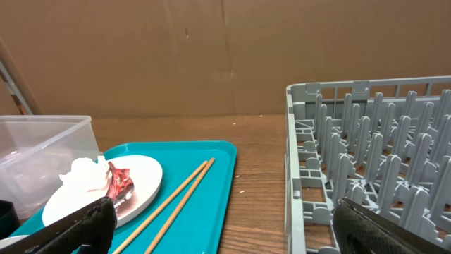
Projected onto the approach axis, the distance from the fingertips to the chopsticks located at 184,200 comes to 20.1 cm.
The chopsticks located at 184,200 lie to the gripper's left.
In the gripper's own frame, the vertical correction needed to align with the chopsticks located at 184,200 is 18.0 cm down.
